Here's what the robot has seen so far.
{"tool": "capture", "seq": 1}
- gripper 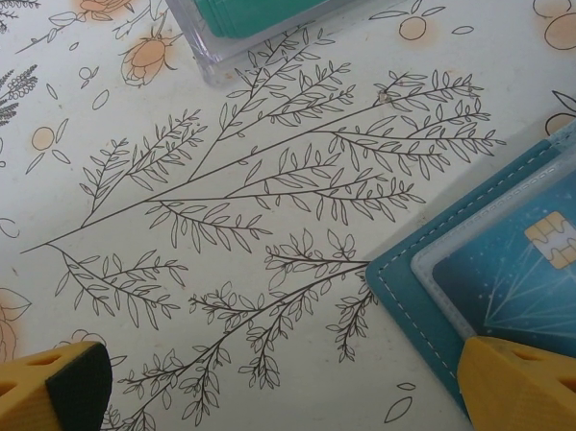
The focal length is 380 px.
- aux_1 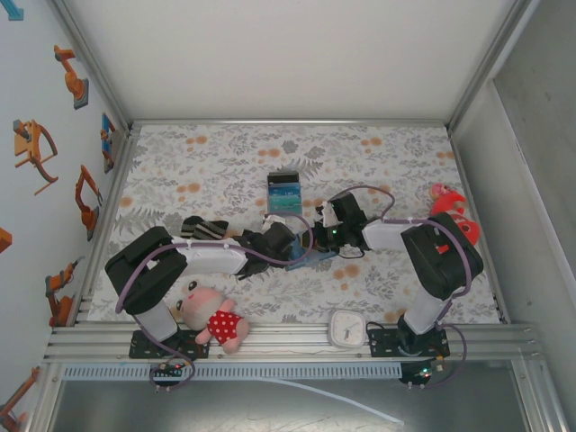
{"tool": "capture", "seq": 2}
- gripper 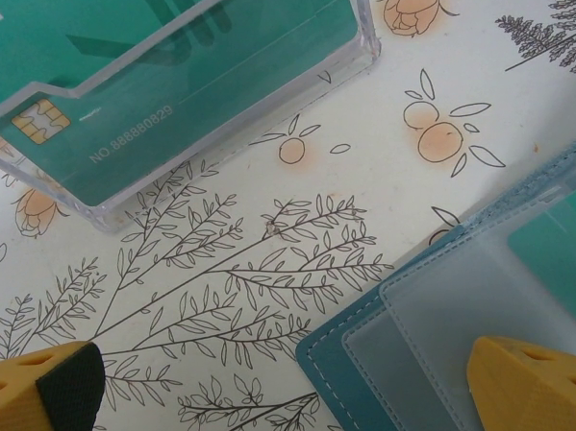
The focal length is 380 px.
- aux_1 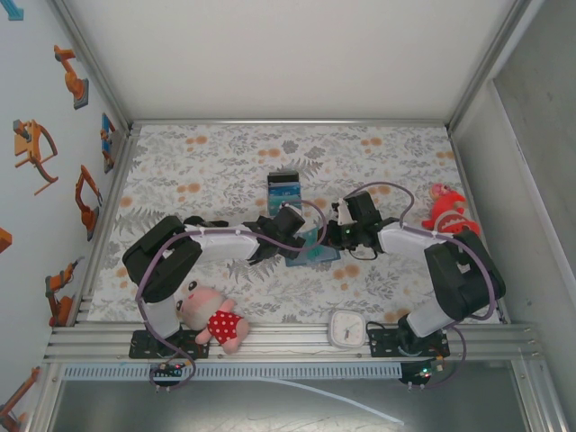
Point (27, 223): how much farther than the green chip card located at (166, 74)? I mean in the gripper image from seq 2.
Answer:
My estimate is 33 millimetres.
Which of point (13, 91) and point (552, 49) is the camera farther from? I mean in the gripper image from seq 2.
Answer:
point (552, 49)
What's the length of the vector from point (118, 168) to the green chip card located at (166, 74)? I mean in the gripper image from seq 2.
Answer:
roughly 32 millimetres
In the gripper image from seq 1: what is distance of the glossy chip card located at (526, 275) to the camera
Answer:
Roughly 94 millimetres from the viewpoint.
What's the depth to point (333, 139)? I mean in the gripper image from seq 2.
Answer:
Looks like 116 millimetres.
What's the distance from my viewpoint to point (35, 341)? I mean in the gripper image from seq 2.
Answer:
Around 122 millimetres.
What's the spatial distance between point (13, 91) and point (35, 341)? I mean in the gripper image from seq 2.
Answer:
Roughly 81 millimetres in a straight line.
